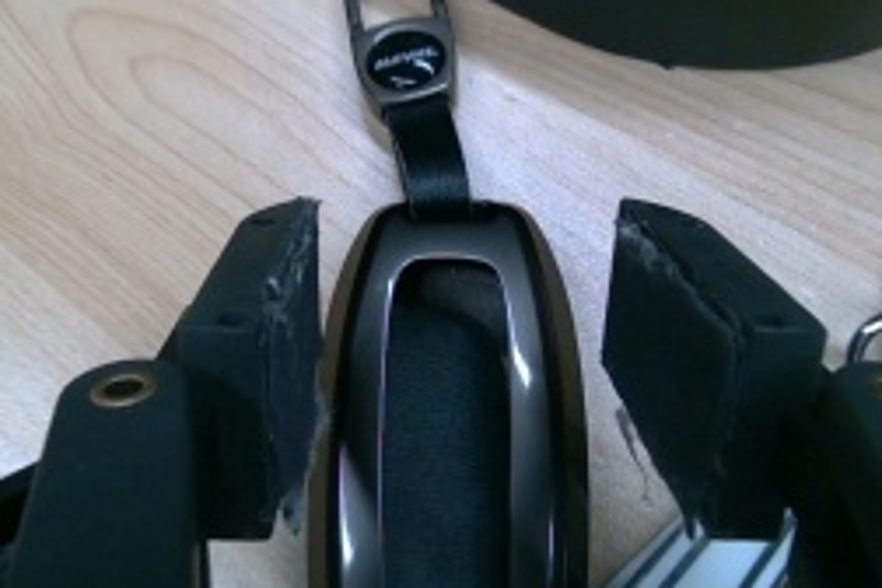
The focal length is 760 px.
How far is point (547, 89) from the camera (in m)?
0.15
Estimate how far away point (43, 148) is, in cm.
15.6
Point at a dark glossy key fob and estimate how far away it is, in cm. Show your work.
Location: (449, 470)
Edges: (330, 428), (582, 428)
Span in the image = 582 - 330 = 252 px
Actual span ~ 3.2 cm
Depth = focal length * actual span / span in the image = 760 * 3.2 / 252 = 9.7 cm
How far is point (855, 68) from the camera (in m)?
0.15
